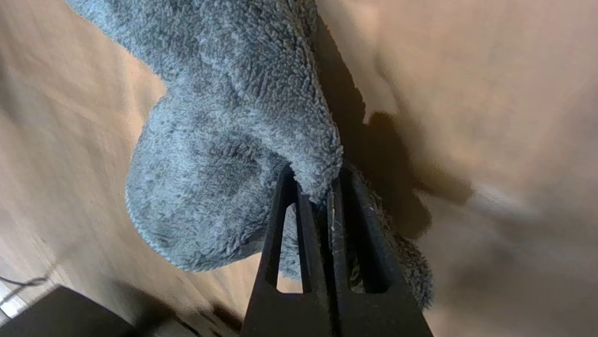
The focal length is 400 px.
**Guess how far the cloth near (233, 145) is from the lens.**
Roughly 13.2 centimetres.

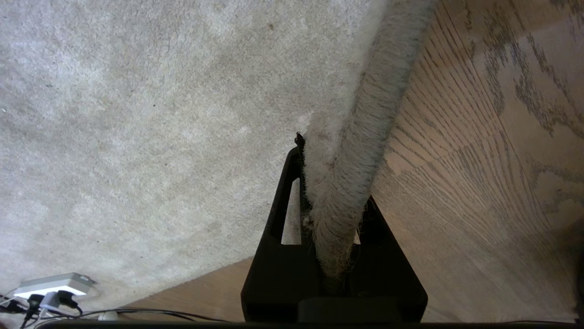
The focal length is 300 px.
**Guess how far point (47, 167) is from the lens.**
Roughly 39.9 centimetres.

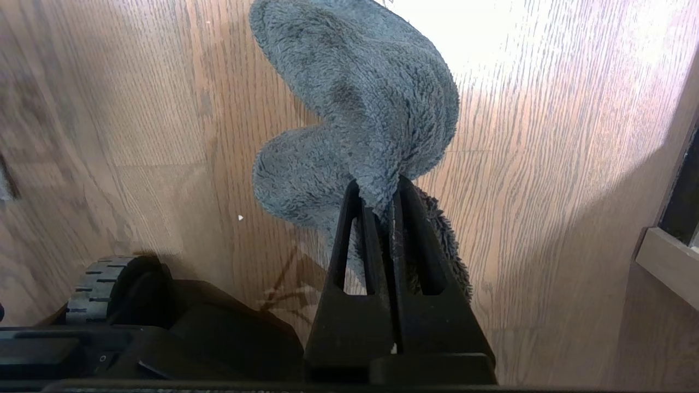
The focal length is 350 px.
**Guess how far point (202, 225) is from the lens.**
Roughly 51.9 centimetres.

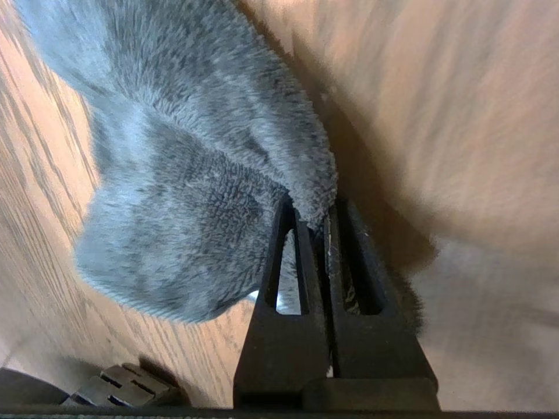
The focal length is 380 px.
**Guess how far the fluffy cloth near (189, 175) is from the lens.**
Roughly 14.6 centimetres.

